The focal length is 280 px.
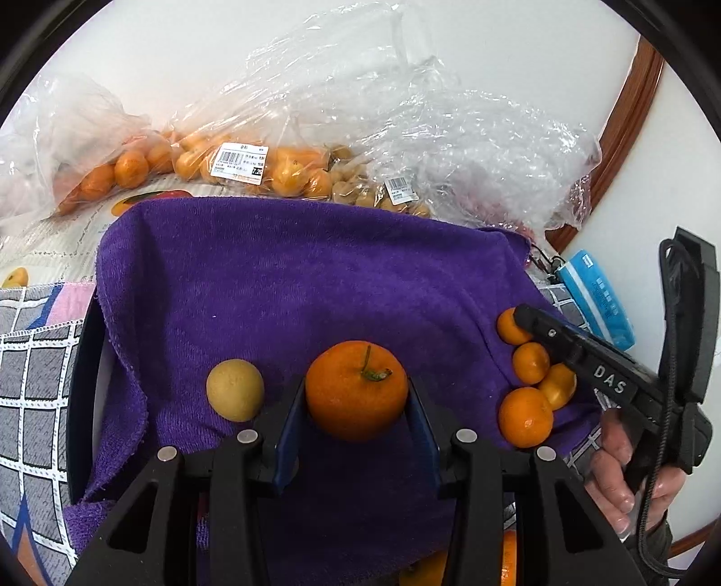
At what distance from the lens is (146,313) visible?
0.115m

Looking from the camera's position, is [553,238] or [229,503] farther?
[553,238]

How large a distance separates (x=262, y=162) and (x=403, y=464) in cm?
25.2

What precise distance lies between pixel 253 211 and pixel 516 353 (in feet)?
0.695

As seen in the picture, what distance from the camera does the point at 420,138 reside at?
0.766 feet

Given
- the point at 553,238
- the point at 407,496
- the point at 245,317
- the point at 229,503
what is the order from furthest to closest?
the point at 553,238, the point at 245,317, the point at 407,496, the point at 229,503

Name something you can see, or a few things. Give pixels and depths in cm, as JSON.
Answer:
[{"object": "purple towel", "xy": [288, 280], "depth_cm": 17.4}]

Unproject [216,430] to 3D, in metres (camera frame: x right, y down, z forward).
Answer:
(-0.062, 0.052, 0.104)

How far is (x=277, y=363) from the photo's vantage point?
13.7cm

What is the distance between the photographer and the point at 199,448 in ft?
0.314

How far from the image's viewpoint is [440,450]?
0.070m

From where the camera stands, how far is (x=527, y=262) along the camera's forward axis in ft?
1.023

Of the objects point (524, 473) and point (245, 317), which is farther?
point (245, 317)

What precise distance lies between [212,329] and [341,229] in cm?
11.5

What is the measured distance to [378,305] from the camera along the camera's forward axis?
18.6 cm

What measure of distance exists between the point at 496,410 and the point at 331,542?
0.430 feet

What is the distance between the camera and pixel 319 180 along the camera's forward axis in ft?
0.787

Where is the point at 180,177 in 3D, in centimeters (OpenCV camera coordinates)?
(-17.8, -13.8, 21.5)
